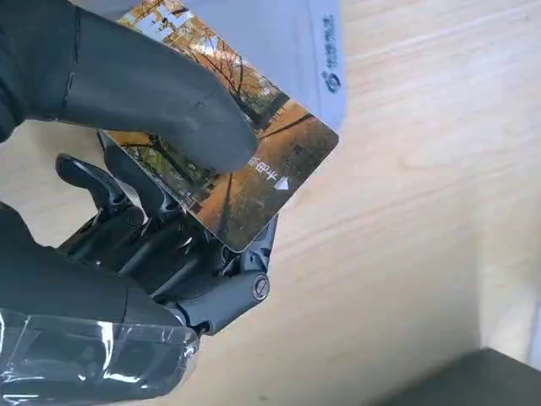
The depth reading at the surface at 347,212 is 10 in.
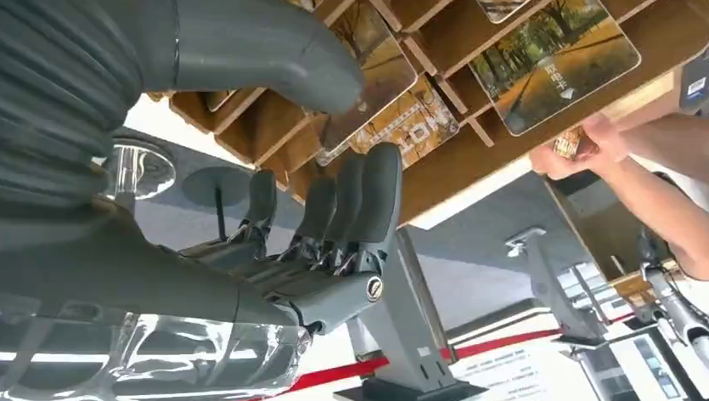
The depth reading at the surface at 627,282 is 79 in.
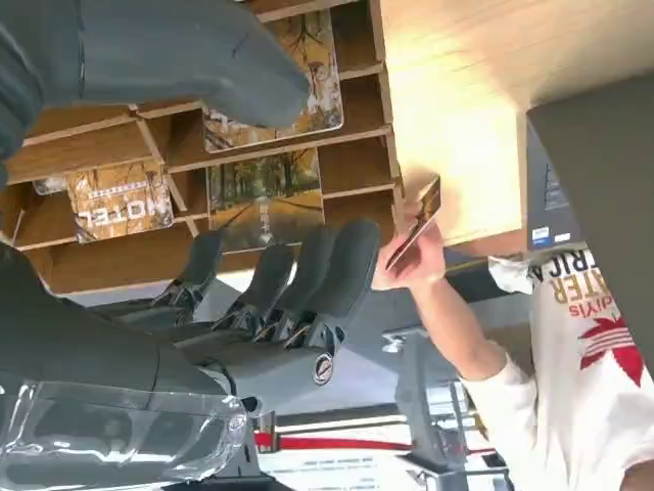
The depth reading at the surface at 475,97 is 13 in.
